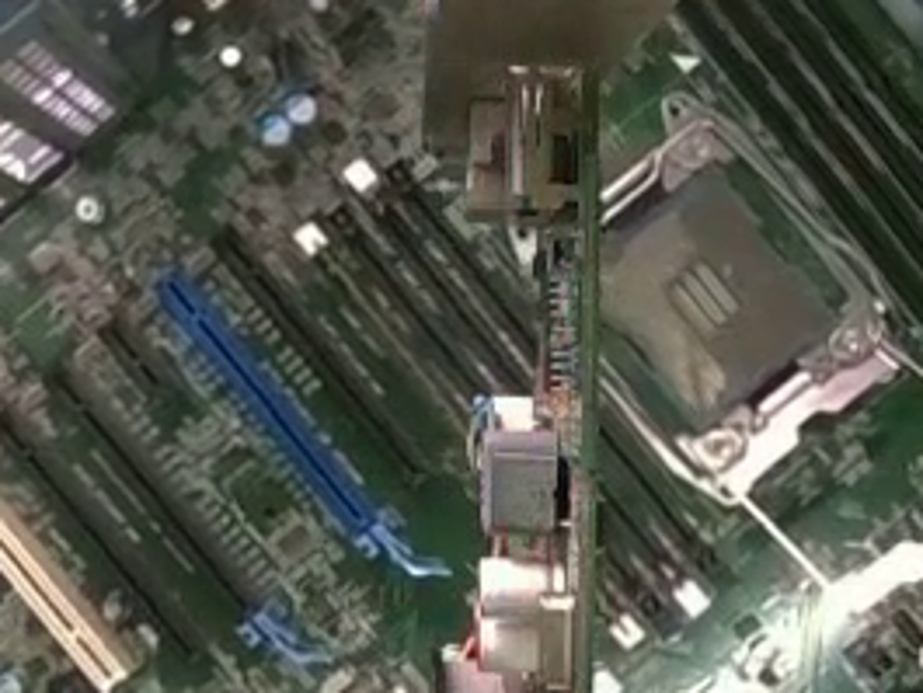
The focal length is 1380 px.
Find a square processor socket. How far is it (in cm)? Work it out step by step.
Pixel: (698, 290)
Edges: (642, 215), (772, 379)
Size in pixels = √((772 - 642)² + (379 - 215)²) = 209 px
Physical size ≈ 5.9 cm
Depth = focal length · physical size / size in pixels = 1380 · 5.9 / 209 = 39.0 cm
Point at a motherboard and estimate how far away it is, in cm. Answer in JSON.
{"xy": [154, 447], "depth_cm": 39.3}
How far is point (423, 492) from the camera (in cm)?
39.2
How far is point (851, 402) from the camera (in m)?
0.383
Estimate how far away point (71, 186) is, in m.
0.392
